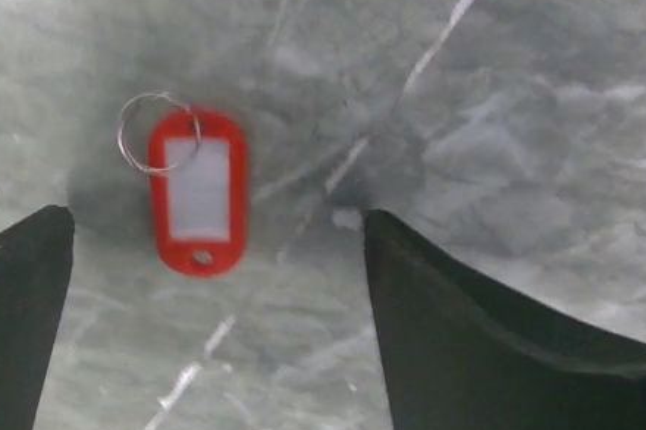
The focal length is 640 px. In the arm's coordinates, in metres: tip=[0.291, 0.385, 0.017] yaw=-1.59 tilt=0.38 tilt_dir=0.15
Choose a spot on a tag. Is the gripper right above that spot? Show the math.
Tag: at (198, 194)
Going straight down, the gripper lands at: (216, 208)
Offset right in the picture ≈ -0.004 m
Offset up in the picture ≈ 0.004 m
Picture right, in the arm's axes = (cos(yaw), sin(yaw)) = (cos(-1.59), sin(-1.59)) = (-0.019, -1.000)
Picture up, in the arm's axes = (-sin(yaw), cos(yaw)) = (1.000, -0.019)
Move = offset right × picture right + offset up × picture up = -0.004 × (-0.019, -1.000) + 0.004 × (1.000, -0.019) = (0.004, 0.004) m
Target = tip + move = (0.291, 0.385) + (0.004, 0.004) = (0.295, 0.389) m
Distance to move = √(0.004² + 0.004²) = 0.006 m
Lined up (within 0.02 m)? 0.006 < 0.02, so yes
